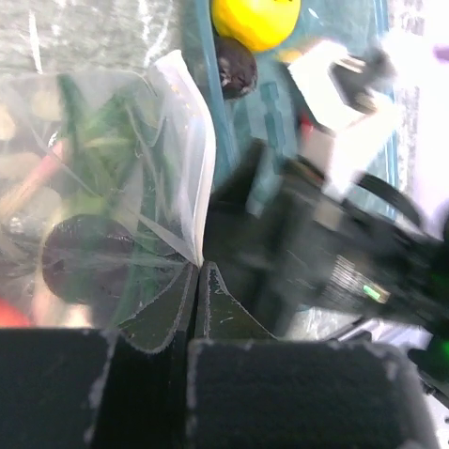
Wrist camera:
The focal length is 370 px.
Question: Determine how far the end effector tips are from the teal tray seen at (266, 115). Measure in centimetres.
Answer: 30.9

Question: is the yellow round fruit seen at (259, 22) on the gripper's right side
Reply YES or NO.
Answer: YES.

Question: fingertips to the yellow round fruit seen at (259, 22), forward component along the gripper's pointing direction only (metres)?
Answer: 0.262

